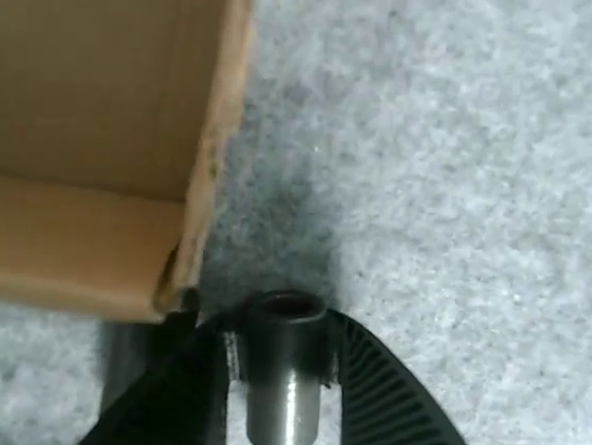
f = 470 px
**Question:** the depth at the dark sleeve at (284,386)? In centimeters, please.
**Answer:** Estimated at 9.8 centimeters.

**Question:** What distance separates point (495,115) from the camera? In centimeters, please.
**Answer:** Around 9.2 centimeters.

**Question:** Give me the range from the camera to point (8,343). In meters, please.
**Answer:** It's 0.101 meters away.

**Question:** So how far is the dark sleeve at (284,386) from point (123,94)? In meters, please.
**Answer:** Roughly 0.065 meters.

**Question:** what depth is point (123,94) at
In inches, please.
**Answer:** Depth: 3.5 inches.

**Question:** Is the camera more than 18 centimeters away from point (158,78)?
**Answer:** No

